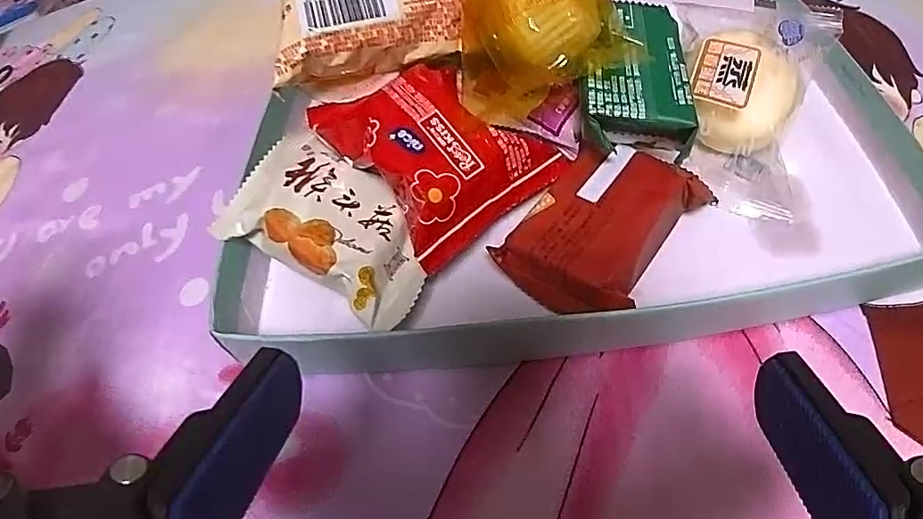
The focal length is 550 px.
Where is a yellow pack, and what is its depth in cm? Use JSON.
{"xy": [531, 0], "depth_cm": 17.4}
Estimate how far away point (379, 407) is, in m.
0.171
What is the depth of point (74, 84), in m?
0.307
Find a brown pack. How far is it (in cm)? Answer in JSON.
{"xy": [594, 227], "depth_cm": 18.5}
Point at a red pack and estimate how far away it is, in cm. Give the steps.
Location: (442, 160)
Edge pixels: (389, 81), (499, 218)
Size in pixels = √((499 − 389)² + (218 − 81)²) = 176 px
True size ≈ 6.6 cm
Depth = focal length × true size ÷ size in pixels = 550 × 6.6 ÷ 176 = 20.6 cm
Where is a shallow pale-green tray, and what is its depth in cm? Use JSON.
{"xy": [852, 290], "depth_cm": 17.5}
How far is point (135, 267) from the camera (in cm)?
20.5
